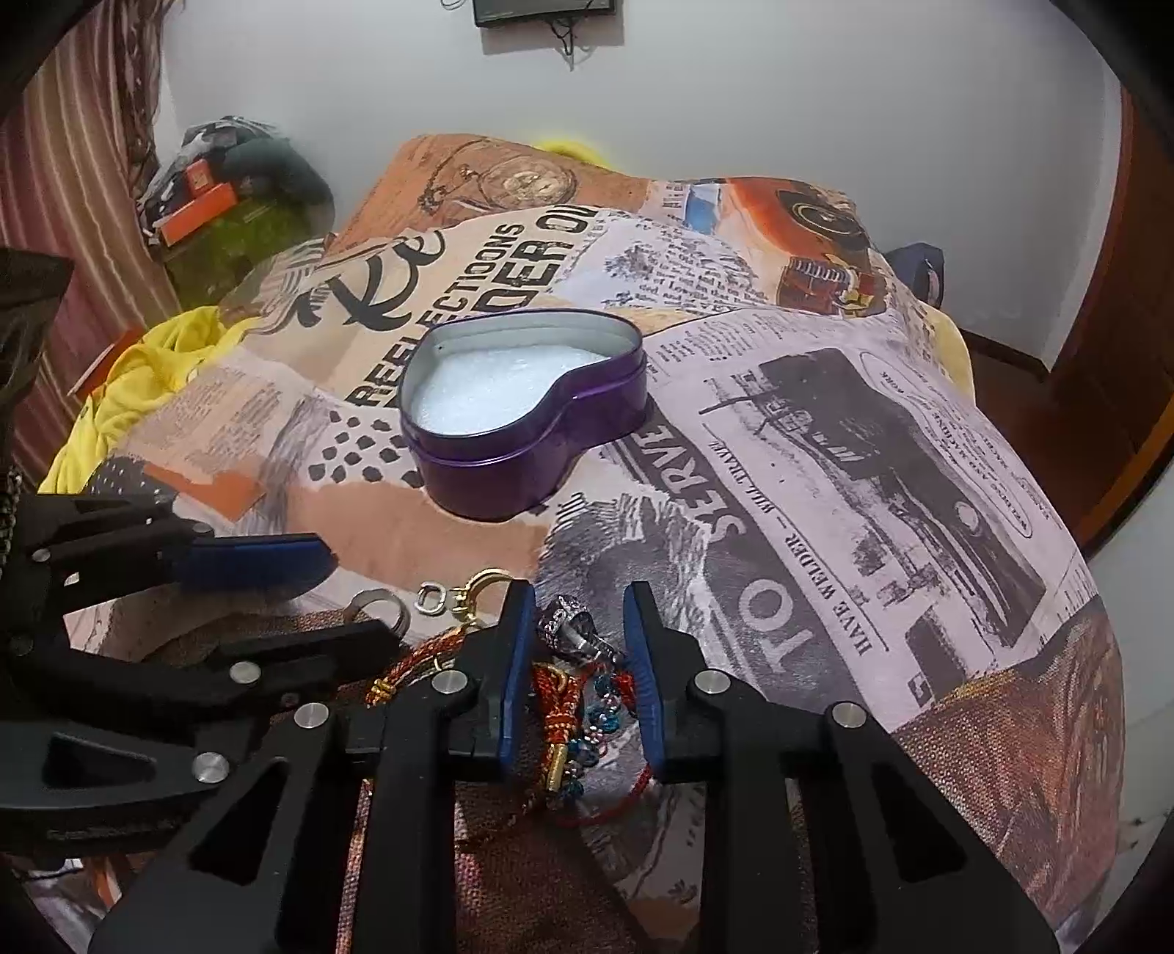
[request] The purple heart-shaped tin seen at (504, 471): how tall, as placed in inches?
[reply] 1.2
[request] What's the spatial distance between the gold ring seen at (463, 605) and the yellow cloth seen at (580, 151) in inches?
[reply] 56.0
